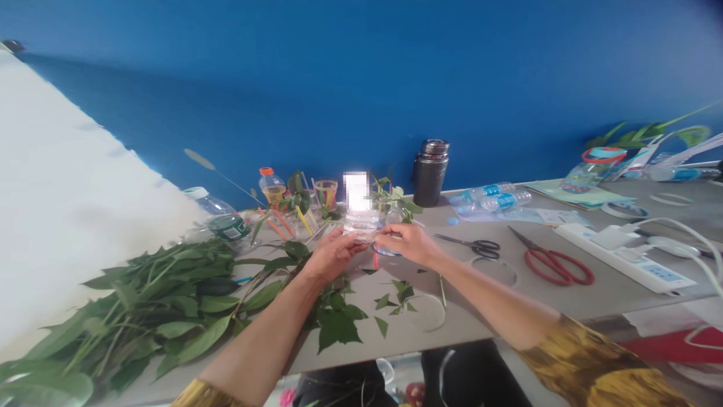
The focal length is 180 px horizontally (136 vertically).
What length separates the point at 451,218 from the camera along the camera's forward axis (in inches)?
20.59

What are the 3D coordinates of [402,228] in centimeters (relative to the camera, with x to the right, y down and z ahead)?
(7.4, 6.0, 32.8)

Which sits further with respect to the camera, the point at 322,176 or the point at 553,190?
the point at 553,190

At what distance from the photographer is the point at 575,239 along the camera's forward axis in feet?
1.297

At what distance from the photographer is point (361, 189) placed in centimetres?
55.9

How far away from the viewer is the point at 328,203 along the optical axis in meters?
0.568

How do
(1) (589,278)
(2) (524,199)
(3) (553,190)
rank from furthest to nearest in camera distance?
(3) (553,190) > (2) (524,199) > (1) (589,278)

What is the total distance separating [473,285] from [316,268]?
0.242 meters

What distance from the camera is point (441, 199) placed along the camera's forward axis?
0.625 m

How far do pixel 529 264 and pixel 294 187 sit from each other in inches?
21.97

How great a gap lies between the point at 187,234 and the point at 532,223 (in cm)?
91.7

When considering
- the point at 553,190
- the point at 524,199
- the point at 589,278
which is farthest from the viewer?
the point at 553,190

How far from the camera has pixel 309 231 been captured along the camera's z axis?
1.590 feet

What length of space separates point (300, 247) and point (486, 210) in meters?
0.553

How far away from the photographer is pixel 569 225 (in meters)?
0.423

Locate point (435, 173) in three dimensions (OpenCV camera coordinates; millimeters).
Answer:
(206, -113, 493)

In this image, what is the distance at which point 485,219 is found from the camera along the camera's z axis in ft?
1.666

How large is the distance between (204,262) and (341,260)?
0.294 metres

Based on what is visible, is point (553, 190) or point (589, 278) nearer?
point (589, 278)

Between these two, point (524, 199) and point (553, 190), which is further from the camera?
point (553, 190)

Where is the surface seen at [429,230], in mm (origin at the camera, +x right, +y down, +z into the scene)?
(184, 96, 486)

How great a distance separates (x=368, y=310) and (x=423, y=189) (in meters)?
0.424

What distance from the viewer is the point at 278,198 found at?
538 mm
